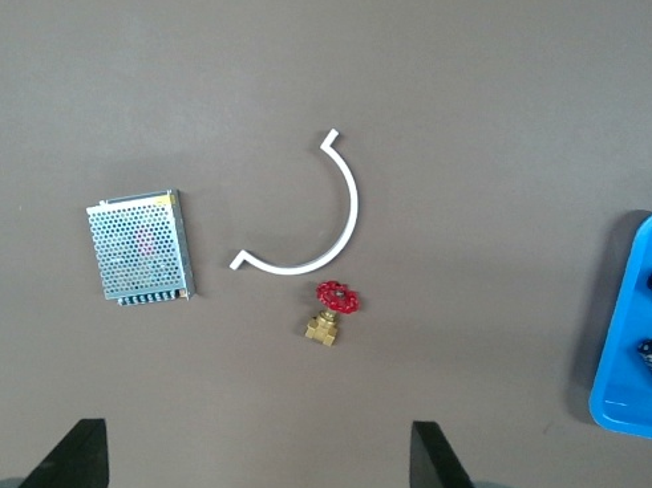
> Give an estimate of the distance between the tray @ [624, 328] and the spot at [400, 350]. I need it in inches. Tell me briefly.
Best guess: 10.5 in.
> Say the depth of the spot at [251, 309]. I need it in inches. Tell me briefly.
It's 24.6 in away.
